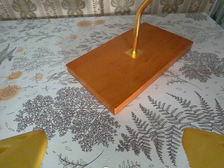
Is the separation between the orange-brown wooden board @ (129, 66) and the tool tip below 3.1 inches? no
